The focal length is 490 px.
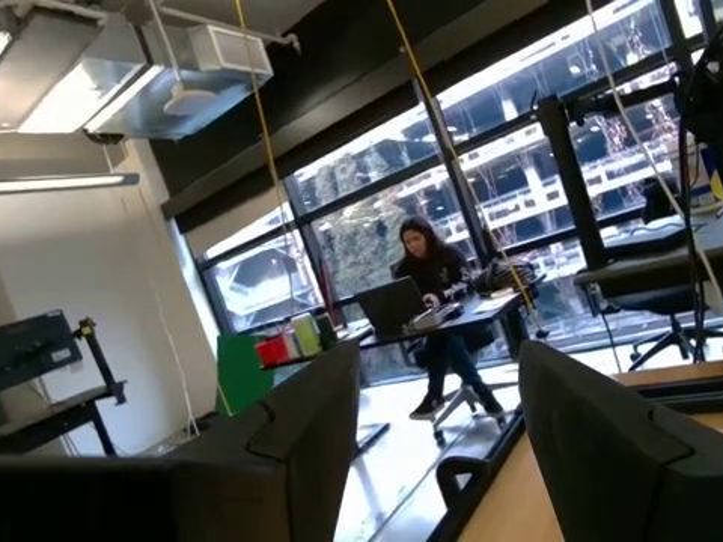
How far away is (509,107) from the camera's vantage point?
10.897 feet

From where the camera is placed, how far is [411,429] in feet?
11.333

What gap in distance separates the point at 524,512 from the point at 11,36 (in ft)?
10.908

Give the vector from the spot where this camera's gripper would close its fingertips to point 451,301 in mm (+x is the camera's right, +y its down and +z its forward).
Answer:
(500, 158, 2669)

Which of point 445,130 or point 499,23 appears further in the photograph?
point 445,130

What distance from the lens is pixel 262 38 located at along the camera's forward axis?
12.716 feet

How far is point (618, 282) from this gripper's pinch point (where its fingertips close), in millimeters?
1049

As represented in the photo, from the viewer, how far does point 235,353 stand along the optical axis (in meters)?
4.418

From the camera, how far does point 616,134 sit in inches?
115.70

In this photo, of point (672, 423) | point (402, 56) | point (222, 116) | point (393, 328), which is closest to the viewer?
point (672, 423)

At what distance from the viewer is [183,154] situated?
190.57 inches

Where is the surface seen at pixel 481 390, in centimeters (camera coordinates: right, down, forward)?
(69.6, 69.4, 277.1)

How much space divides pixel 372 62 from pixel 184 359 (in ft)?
10.824

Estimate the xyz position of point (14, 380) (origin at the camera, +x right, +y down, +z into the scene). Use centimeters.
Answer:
(-199.1, 63.0, 294.4)

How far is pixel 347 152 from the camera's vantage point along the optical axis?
4064 mm

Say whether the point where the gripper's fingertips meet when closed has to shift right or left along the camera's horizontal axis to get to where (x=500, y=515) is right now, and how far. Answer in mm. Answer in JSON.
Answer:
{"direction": "right", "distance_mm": 154}

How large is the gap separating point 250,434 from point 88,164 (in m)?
5.162

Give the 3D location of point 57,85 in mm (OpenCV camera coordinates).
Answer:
(-1974, -1215, 3341)

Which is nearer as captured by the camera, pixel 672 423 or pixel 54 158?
pixel 672 423

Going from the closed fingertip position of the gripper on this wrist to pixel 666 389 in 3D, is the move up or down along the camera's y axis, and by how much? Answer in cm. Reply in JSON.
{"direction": "down", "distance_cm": 15.9}

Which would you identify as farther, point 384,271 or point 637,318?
point 384,271

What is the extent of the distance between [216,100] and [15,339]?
222.5cm

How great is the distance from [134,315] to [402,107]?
3.066 metres

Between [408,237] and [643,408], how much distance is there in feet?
10.894

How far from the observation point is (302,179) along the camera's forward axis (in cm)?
435.4

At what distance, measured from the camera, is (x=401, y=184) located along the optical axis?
152.70 inches

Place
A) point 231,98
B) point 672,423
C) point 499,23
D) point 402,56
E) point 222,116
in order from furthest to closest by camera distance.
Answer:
point 222,116
point 231,98
point 402,56
point 499,23
point 672,423
